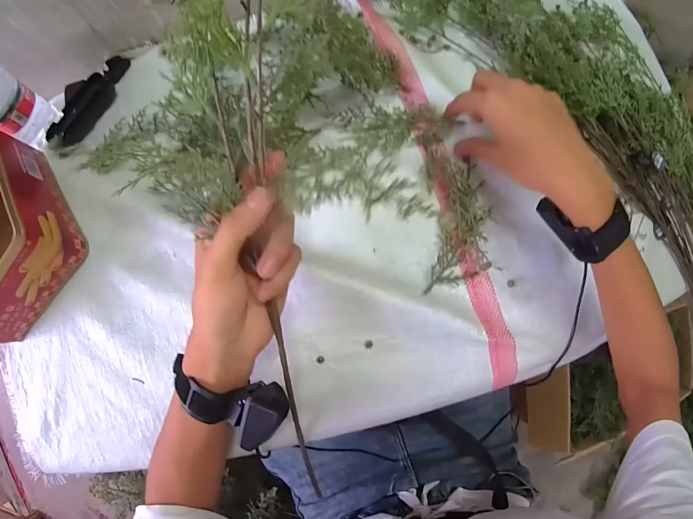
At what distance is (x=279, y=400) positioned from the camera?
27.7cm

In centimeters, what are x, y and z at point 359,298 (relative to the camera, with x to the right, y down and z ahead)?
(1.2, 3.6, 34.7)

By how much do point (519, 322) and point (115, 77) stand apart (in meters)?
0.56

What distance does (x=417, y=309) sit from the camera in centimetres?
34.2

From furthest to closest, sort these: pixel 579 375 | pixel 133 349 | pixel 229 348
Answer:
pixel 579 375 > pixel 133 349 > pixel 229 348

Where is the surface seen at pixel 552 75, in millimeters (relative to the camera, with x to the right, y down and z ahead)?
(232, -210, 345)

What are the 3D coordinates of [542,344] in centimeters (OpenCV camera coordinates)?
(21.0, 9.1, 35.9)

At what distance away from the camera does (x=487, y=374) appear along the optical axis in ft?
1.18

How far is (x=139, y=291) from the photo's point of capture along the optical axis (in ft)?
1.17

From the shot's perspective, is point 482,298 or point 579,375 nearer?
point 482,298

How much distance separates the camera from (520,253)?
36.3 cm

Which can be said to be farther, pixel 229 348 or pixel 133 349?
pixel 133 349

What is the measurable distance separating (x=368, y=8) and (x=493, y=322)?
1.247ft

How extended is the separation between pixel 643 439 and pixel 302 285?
34.9 cm

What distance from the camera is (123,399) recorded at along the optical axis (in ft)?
1.13

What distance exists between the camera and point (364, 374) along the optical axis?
355mm

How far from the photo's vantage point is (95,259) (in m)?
0.36

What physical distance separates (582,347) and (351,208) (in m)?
0.31

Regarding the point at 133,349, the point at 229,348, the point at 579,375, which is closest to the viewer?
the point at 229,348

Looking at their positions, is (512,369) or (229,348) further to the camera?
(512,369)

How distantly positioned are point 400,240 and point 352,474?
37.6 cm

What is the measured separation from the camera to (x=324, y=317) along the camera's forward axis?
0.35 meters

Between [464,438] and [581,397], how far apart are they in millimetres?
480
